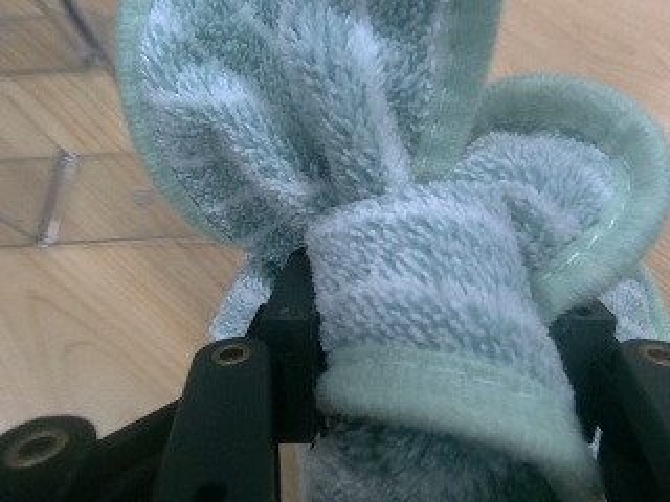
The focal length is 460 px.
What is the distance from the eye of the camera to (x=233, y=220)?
96 mm

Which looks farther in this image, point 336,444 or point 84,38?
point 84,38

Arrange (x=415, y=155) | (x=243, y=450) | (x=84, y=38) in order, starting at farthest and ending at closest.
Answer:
(x=84, y=38)
(x=415, y=155)
(x=243, y=450)

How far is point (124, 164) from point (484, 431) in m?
0.21

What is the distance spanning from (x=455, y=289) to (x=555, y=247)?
0.02 metres

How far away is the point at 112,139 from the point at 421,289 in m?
0.21

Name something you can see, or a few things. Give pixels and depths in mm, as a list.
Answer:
- towel (352, 126): 74 mm

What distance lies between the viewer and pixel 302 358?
7.4 centimetres

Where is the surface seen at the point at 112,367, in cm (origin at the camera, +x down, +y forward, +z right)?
(4.5, 18.2, -8.5)

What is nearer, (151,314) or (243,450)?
(243,450)

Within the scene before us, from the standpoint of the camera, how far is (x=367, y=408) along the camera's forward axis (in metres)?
0.07

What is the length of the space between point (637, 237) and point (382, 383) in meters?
0.05

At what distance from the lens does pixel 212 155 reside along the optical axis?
8.9 cm

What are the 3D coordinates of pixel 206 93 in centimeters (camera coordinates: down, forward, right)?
(-2.8, 8.2, -2.3)

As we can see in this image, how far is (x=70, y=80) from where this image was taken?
9.73 inches

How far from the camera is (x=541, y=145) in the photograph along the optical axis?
8.1cm

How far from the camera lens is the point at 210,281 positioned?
0.19 m

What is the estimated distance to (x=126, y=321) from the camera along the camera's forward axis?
0.19 metres
